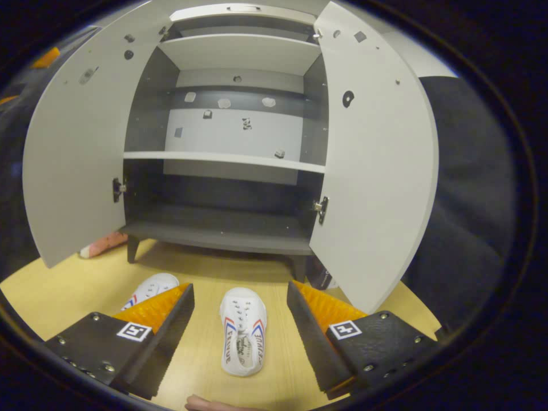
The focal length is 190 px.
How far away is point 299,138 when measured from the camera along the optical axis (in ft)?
2.04

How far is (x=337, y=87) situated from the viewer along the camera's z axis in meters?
0.29

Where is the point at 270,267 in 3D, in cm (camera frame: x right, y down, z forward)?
(-0.4, 20.6, 51.1)

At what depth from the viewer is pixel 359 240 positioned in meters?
0.25

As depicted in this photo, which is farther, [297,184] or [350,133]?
[297,184]

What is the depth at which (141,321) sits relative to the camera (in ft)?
0.21

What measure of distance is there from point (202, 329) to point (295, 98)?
2.665 ft

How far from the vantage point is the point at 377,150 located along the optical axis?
0.21m

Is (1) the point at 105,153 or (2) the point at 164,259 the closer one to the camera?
(1) the point at 105,153

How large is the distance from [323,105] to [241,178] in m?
0.38

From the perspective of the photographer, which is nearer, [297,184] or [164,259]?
[164,259]

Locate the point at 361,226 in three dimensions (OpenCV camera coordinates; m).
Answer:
(0.130, 0.033, 0.247)

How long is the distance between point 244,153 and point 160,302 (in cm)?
59.3

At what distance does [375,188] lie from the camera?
0.22 meters

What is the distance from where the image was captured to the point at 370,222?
229 millimetres

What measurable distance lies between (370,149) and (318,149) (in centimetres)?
23.8

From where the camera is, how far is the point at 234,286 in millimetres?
396

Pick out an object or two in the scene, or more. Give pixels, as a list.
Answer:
- wooden floor (45, 288)
